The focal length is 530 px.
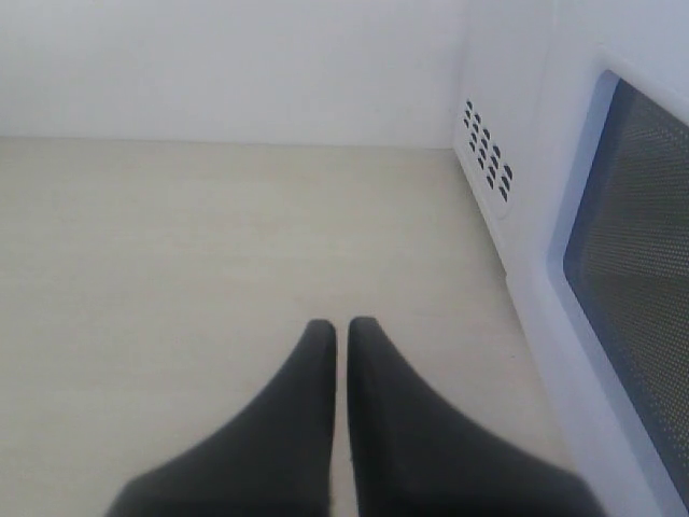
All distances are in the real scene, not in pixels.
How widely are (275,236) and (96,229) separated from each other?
163 millimetres

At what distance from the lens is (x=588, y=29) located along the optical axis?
279 mm

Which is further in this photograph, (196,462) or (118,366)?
(118,366)

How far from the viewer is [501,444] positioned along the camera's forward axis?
0.066 m

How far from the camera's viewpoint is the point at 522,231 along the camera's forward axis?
0.379m

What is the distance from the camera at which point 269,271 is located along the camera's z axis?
0.440m

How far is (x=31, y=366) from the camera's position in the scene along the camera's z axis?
13.75 inches

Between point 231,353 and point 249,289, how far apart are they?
0.070m

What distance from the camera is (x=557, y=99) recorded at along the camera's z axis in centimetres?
31.8

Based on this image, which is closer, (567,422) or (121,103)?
(567,422)

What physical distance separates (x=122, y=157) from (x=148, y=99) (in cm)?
7.4

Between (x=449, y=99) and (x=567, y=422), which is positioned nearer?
(x=567, y=422)

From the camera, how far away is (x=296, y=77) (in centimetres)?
58.4

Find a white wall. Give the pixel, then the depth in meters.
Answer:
(215, 65), 0.581 meters

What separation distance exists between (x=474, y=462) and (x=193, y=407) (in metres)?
0.294

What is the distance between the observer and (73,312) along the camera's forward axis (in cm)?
39.3

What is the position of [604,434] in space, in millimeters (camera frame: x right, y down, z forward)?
(127, 97, 259)

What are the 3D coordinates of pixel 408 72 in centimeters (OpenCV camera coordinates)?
(7.2, -17.6, 57.7)
